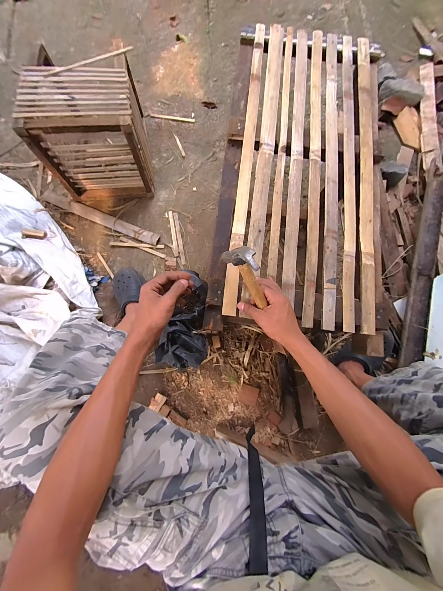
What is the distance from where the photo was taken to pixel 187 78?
102.5cm

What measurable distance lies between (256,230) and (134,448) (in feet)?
1.535

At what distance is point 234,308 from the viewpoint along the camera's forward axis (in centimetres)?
46.6

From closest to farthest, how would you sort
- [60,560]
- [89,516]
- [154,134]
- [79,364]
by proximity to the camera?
[60,560]
[89,516]
[79,364]
[154,134]

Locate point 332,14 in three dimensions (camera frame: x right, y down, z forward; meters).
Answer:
(0.570, -1.441, 1.152)

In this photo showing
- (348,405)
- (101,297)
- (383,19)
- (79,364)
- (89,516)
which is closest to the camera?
(89,516)

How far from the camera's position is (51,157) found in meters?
0.709

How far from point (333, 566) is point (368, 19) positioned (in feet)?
6.672

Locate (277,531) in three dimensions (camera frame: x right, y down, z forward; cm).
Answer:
(8.2, 34.5, 32.5)

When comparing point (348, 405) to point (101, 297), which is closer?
point (348, 405)

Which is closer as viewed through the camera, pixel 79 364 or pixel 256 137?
pixel 79 364

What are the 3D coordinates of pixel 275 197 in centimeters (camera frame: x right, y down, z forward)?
(12.6, -23.0, 52.4)

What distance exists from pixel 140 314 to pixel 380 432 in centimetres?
39.4

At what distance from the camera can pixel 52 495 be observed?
243 millimetres

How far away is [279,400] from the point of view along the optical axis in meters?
0.781

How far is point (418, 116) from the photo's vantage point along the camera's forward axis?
99.7 centimetres

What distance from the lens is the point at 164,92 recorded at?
3.295ft

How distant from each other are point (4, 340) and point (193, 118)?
113.2 cm

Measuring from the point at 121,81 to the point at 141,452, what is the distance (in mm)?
945

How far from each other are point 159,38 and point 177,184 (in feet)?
2.647

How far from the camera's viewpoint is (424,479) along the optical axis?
0.901ft

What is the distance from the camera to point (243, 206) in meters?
0.515

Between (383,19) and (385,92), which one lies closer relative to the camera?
(385,92)
